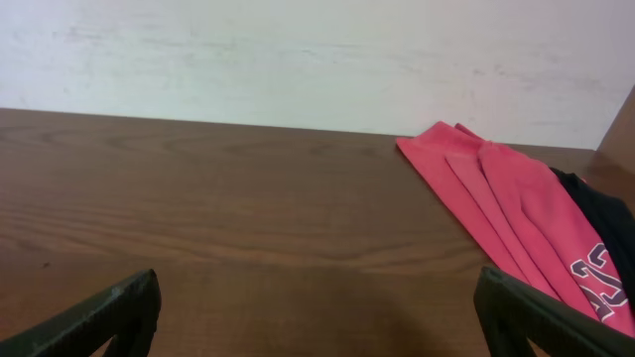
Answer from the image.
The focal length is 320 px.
At what distance from the camera does the surface at (354, 255) appear? Answer in millimetres. A rough figure will do. Spell it out.

three hundred forty-one millimetres

If you measured straight from the surface at (276, 165) to the surface at (27, 110) with a ruler, what would you get? Answer in millimetres. A rough figure will do. Spell it out.

five hundred one millimetres

In this image, which is closer: the surface at (357, 252) or the surface at (472, 144)?

the surface at (357, 252)

Which of these is closer to the viewer: the surface at (276, 165) or the surface at (164, 271)?

the surface at (164, 271)

In this picture, how far from the camera is the surface at (27, 110)? Answer in millimetres. A rough figure will do. Spell it out.

five hundred ninety-four millimetres

How much distance separates the camera from the surface at (84, 143)? Answer in millimetres. A rough figure will do. Spell it out.

five hundred one millimetres

Distance between the surface at (354, 255) and the surface at (84, 143) please
Answer in millimetres. A rough figure will do. Spell it out.

four hundred fifty-five millimetres

